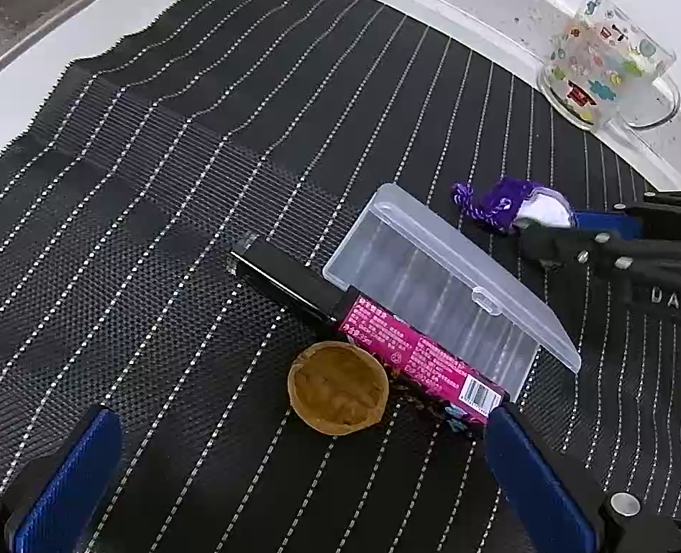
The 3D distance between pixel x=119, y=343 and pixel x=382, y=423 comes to 10.7 cm.
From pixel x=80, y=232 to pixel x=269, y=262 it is 8.3 cm.
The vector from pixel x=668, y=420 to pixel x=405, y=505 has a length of 20.5 cm.
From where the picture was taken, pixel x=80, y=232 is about 16.4 cm away.
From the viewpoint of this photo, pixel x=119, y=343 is 15.1 cm away.
